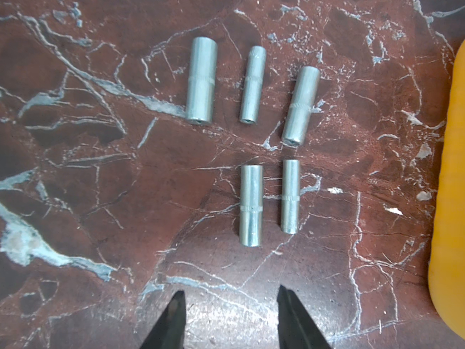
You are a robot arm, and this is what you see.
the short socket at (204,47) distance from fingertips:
5.0 inches.
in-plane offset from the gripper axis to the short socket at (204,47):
Left by 0.7 inches and up by 3.2 inches.
